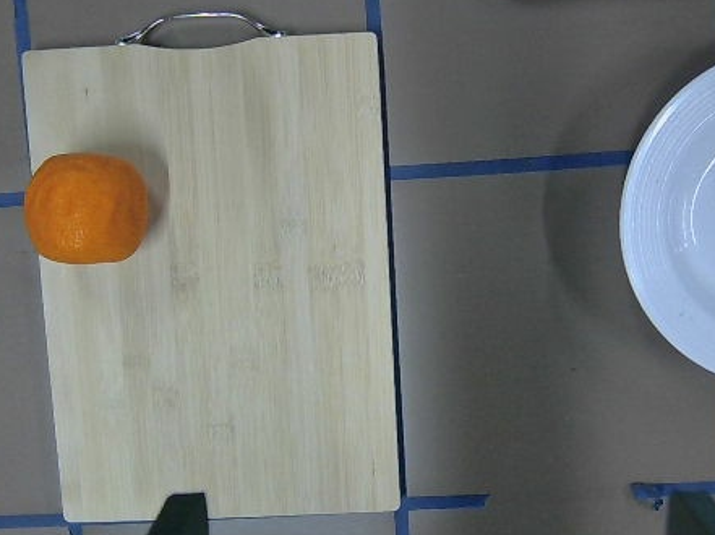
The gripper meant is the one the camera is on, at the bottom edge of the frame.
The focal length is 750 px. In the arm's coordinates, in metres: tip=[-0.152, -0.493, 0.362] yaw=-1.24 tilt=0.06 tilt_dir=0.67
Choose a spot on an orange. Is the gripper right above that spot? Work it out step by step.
Orange: at (85, 206)
Spot straight below the gripper: (405, 293)
Error right in the image ≈ -0.189 m
Error up in the image ≈ 0.065 m
Image right, in the arm's axes = (cos(yaw), sin(yaw)) = (cos(-1.24), sin(-1.24)) = (0.325, -0.946)
Image up, in the arm's axes = (-sin(yaw), cos(yaw)) = (0.946, 0.325)
Move = error right × image right + error up × image up = -0.189 × (0.325, -0.946) + 0.065 × (0.946, 0.325) = (0.000, 0.200) m
Goal = tip + move = (-0.152, -0.493) + (0.000, 0.200) = (-0.152, -0.293) m
Distance to move = √(0.000² + 0.200²) = 0.200 m
Lined up (within 0.02 m)? 0.200 ≥ 0.02, so no
